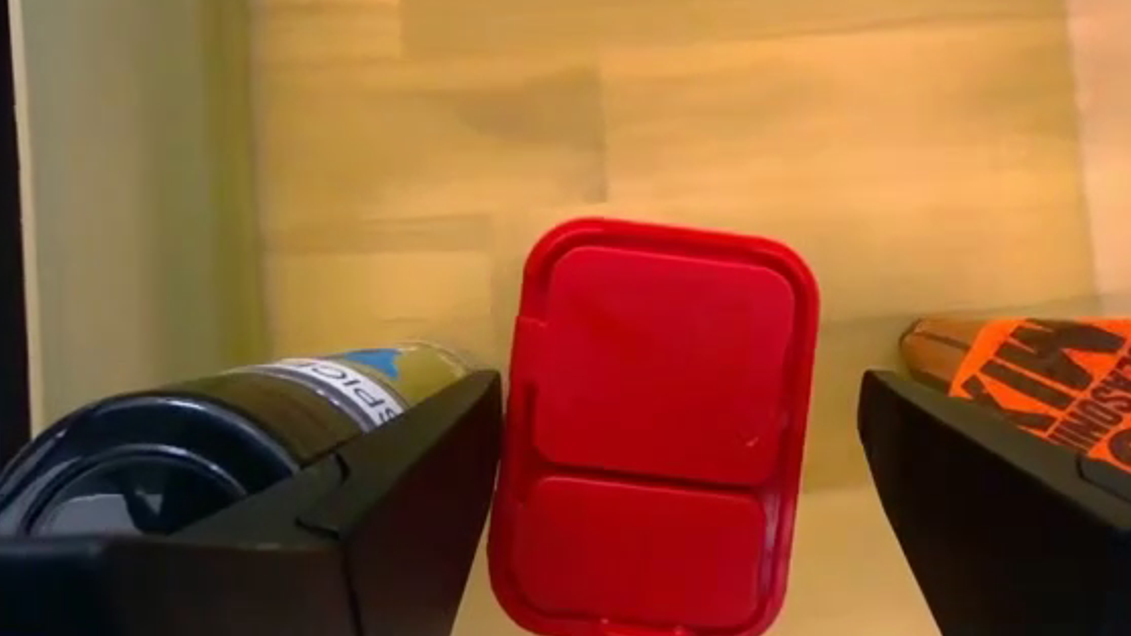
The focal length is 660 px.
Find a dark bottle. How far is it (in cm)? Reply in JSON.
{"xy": [217, 416], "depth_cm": 8.1}
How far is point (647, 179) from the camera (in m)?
0.189
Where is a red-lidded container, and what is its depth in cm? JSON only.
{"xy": [657, 426], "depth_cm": 10.0}
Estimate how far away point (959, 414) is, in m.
0.087
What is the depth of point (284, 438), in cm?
8.3
